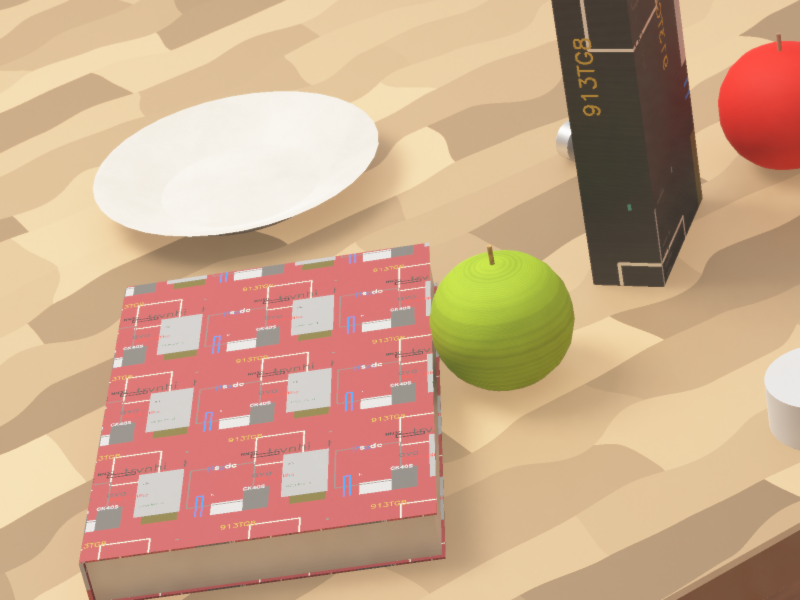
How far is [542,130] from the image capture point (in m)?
1.465

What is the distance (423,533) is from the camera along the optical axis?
1130 mm

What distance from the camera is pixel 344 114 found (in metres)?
1.484

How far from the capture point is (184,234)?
138.8 centimetres

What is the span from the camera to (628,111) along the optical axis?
1.246 m

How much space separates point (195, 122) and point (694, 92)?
297mm

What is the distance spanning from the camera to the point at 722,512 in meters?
1.130

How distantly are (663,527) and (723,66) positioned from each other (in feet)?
1.458

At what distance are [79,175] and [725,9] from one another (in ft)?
1.342

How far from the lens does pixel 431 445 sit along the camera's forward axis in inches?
45.93

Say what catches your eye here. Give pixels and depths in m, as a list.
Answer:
- plate [235, 164]: 1.484 m

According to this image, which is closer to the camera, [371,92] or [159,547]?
[159,547]

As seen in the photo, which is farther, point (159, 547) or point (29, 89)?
point (29, 89)

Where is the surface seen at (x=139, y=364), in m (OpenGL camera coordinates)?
(-0.131, -0.032, -1.270)

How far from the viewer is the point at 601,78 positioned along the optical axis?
1241 mm

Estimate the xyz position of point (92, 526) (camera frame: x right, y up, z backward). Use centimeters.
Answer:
(-14.1, -10.4, -115.7)

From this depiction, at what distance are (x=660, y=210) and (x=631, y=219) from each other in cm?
1.6

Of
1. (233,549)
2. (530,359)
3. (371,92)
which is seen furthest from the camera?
(371,92)
